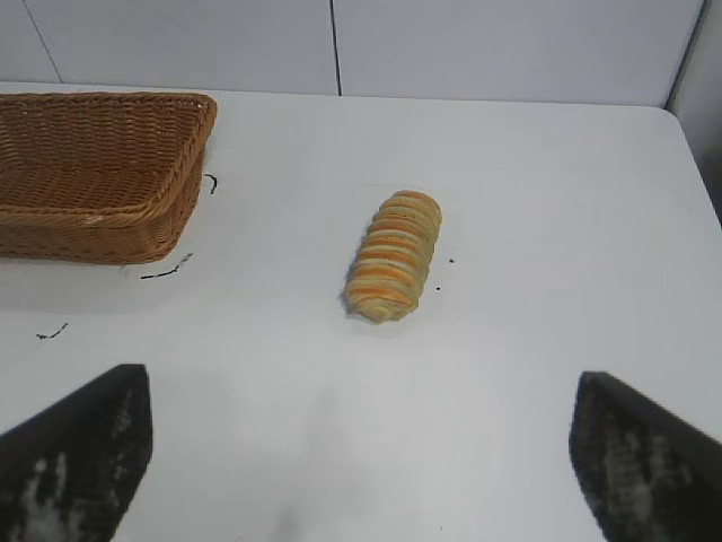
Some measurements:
1. I need to know if the long bread at pixel (392, 256) is closer than 7.7 in to the camera. Reply YES or NO.
NO
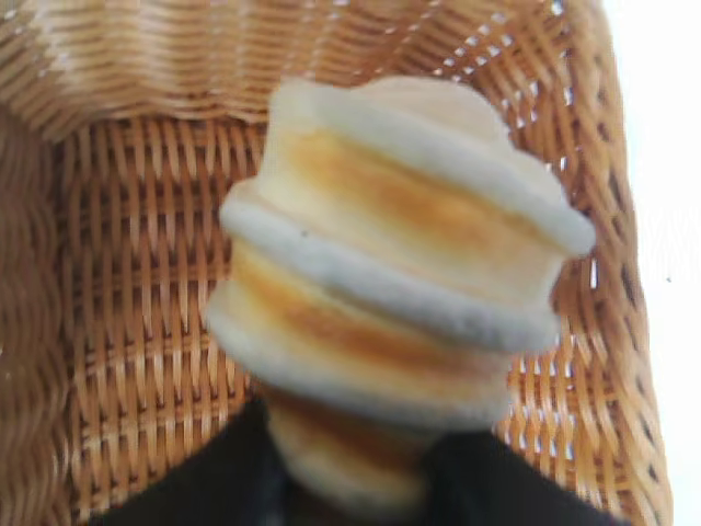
2. I need to know if point (665, 346) is closer than 20 in to the camera. Reply YES or NO.
YES
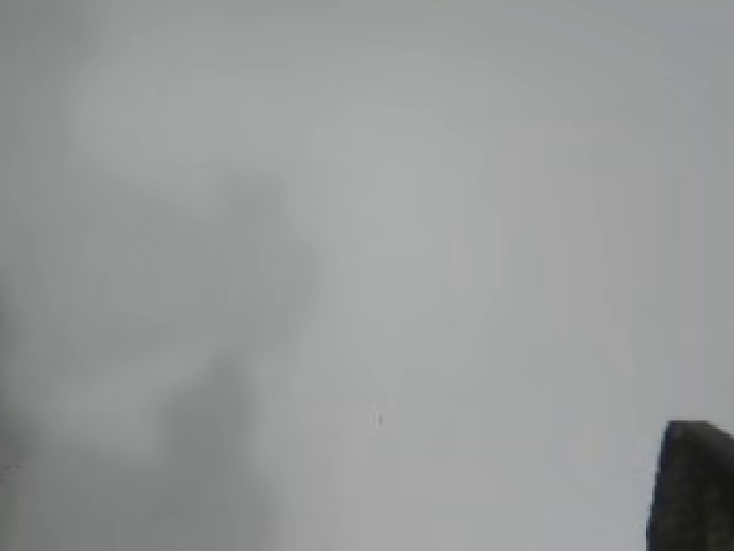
3. I need to know if point (643, 473) is closer than 20 in to the camera. Reply YES or NO.
YES
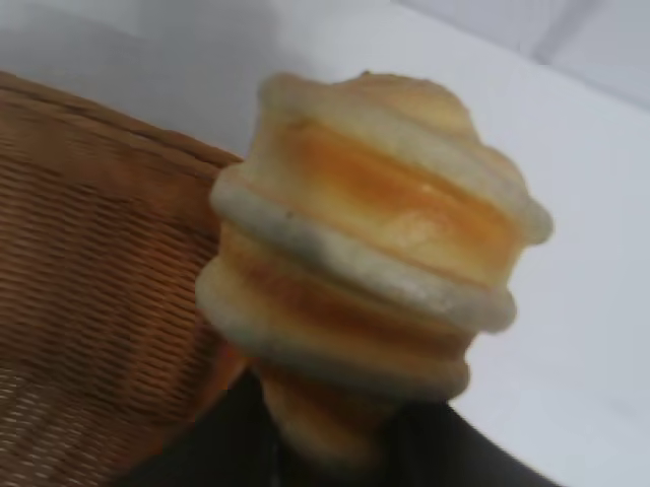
4. I need to know if point (78, 37) is closer than 30 in to the camera. Reply YES or NO.
YES
